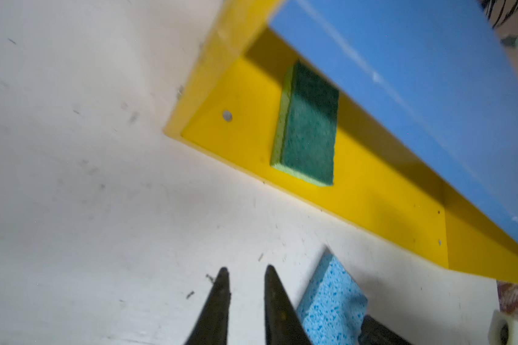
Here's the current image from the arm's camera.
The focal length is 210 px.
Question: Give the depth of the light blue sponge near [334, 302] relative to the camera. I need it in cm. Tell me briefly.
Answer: Roughly 21.4 cm.

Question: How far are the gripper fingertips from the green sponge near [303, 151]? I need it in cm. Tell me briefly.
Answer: Something like 13.7 cm.

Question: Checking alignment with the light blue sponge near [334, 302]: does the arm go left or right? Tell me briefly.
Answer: Right, I think.

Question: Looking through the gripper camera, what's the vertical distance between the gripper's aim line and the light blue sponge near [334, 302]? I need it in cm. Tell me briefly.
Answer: Roughly 13.4 cm down.

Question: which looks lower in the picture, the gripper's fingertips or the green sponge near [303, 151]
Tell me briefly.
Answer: The gripper's fingertips are lower in the picture.

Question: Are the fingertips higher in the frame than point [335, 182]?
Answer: No.

